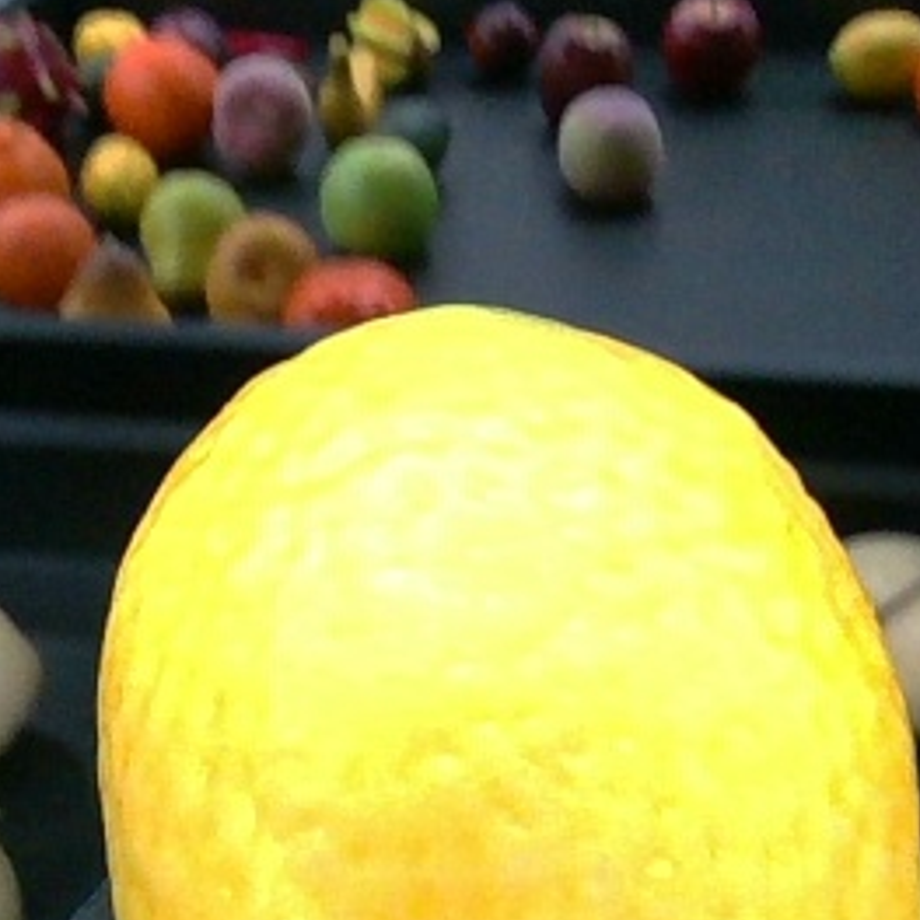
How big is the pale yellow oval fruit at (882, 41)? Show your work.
True size: about 8.6 cm
Edges: (856, 100), (898, 8)
Size in pixels = sqrt((898 - 856)^2 + (100 - 8)^2) = 101 px
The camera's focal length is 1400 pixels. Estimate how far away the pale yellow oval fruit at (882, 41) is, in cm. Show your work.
Depth = focal length * true size / size in pixels = 1400 * 8.6 / 101 = 119.2 cm
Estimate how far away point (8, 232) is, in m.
0.930
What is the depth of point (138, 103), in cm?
115.7
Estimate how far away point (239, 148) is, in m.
1.129
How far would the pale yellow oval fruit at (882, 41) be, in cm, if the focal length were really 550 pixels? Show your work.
Depth = focal length * true size / size in pixels = 550 * 8.6 / 101 = 46.8 cm
